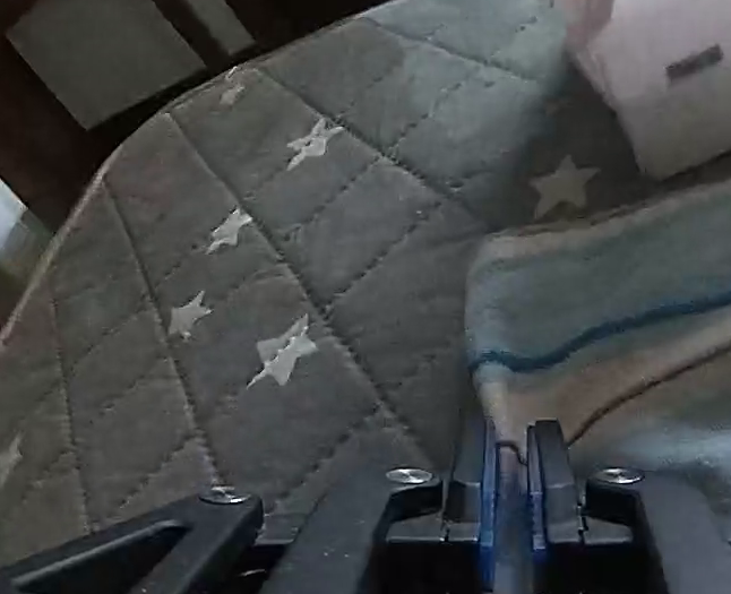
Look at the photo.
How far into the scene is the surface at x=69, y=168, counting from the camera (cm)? 270.5 cm.
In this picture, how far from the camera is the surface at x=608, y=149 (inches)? 9.2 in.
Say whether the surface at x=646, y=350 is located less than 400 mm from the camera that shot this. Yes.
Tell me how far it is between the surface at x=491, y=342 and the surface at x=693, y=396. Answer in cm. 5.8 cm.
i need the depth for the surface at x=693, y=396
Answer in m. 0.164 m.
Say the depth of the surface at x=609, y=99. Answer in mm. 202 mm.
